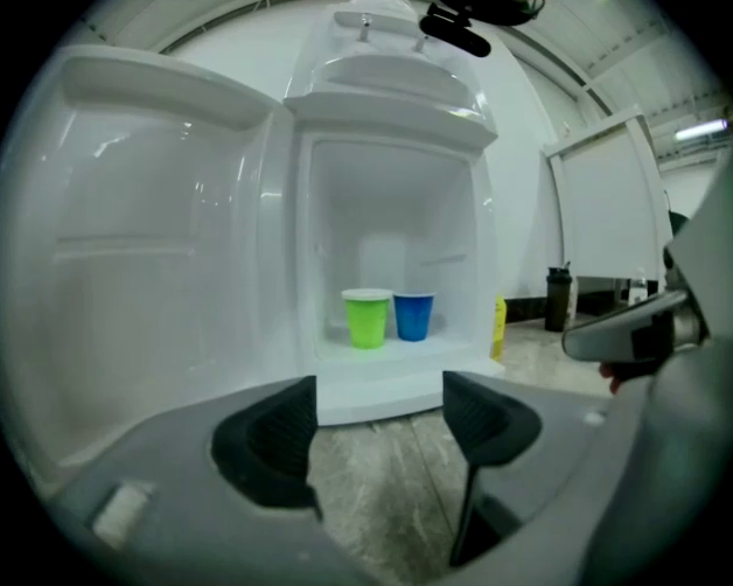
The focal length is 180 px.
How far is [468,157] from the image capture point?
19.5 centimetres

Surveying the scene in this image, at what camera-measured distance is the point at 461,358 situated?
8.61 inches

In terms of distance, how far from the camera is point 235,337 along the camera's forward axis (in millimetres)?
143

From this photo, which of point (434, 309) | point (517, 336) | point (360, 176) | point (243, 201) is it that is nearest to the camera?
point (243, 201)

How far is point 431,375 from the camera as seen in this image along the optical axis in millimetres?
204

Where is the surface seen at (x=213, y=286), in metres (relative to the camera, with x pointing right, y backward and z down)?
(-0.141, -0.134, -0.005)

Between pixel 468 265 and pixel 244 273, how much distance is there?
0.27 m

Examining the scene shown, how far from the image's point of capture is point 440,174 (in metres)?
0.23

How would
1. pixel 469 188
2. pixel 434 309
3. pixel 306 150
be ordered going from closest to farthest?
pixel 306 150
pixel 469 188
pixel 434 309

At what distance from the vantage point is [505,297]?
50.3 centimetres

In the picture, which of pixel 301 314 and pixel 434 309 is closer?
pixel 301 314

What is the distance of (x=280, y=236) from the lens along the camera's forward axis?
15.8 centimetres

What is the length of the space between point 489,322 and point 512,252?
47.9 cm

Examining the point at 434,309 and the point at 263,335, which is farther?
the point at 434,309

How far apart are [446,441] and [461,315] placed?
0.563 feet

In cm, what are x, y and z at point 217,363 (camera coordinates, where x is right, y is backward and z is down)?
(-14.2, -13.5, 6.8)

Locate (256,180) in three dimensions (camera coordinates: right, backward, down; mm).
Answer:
(-104, -134, -105)

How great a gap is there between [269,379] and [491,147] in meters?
0.93

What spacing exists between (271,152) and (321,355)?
235mm

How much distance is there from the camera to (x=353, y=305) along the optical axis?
8.75 inches

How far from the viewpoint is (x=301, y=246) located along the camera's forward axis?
178 mm

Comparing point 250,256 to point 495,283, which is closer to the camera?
point 250,256

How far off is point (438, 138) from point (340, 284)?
28.9 cm
